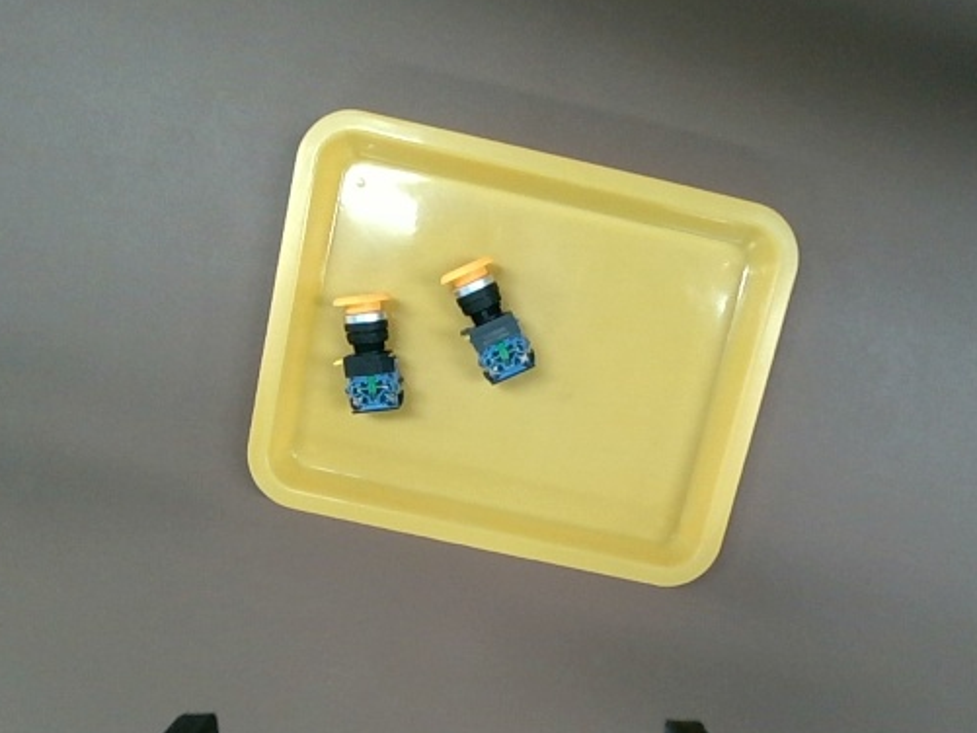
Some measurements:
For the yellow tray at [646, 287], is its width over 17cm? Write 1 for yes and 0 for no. 1
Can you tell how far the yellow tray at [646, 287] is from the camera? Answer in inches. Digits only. 20.6
